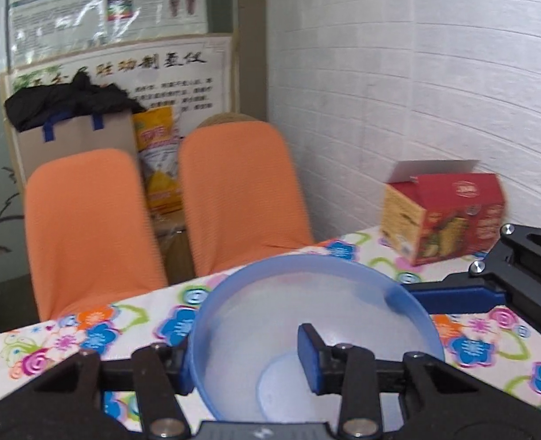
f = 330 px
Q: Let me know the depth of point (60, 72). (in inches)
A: 37.4
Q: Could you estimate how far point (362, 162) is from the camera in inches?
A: 36.9
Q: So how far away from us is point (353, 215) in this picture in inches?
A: 40.4
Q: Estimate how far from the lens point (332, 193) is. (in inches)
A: 43.7
